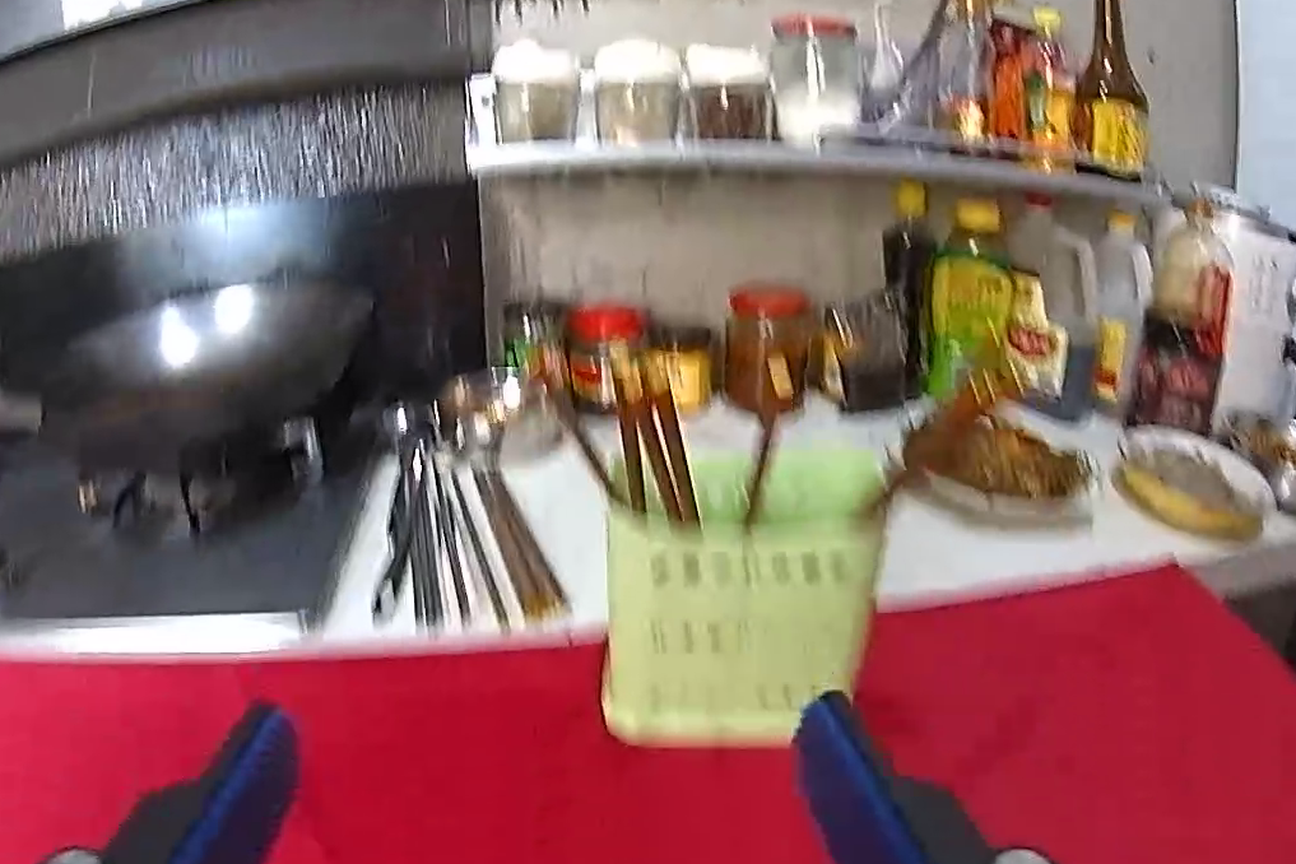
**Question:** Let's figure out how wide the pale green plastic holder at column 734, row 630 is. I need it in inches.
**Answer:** about 5.2 inches

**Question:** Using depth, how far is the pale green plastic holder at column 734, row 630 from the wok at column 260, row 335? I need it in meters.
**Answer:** about 0.593 meters

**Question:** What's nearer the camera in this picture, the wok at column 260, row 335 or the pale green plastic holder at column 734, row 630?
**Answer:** the pale green plastic holder

